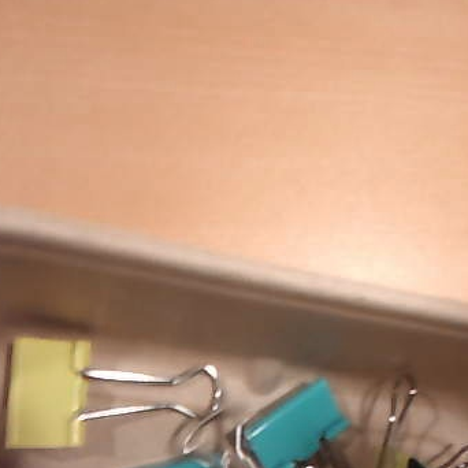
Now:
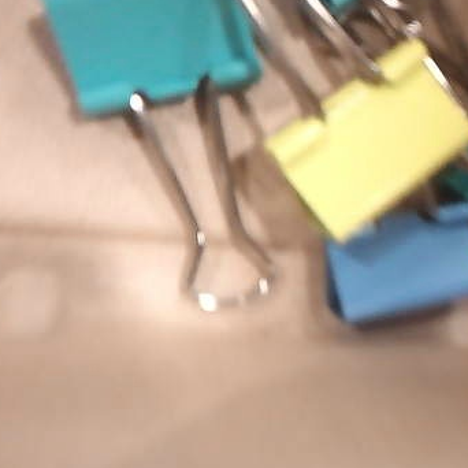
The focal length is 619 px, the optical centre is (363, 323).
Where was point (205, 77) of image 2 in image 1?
out of view
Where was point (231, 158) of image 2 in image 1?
out of view
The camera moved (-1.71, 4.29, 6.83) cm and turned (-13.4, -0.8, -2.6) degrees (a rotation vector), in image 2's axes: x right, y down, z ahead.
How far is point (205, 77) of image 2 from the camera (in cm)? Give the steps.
In image 1: out of view, so can't triangulate
Estimated depth ≈ 8.8 cm
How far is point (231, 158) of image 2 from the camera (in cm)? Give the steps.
In image 1: out of view, so can't triangulate
Estimated depth ≈ 9.4 cm
